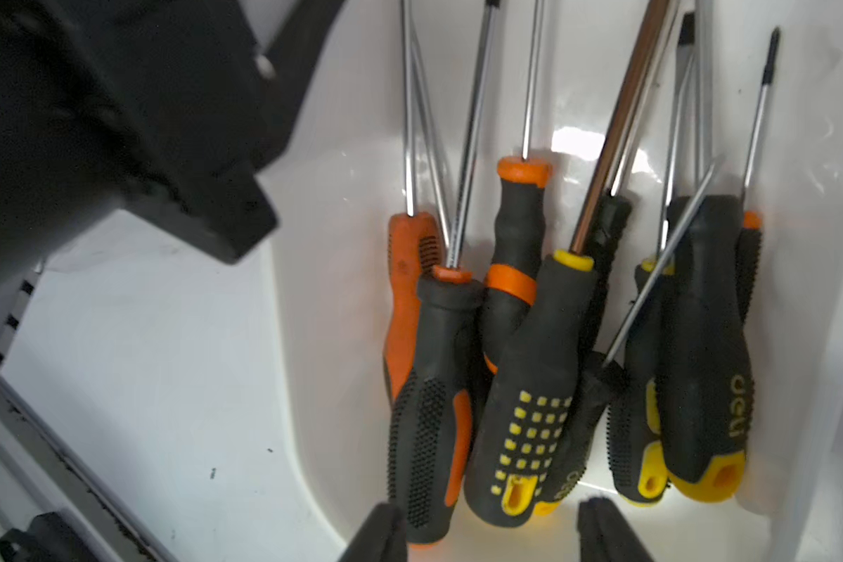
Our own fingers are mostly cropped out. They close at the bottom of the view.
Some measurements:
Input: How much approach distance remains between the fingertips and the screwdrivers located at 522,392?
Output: Around 6.1 centimetres to go.
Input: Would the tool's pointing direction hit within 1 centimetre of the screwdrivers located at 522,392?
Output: no
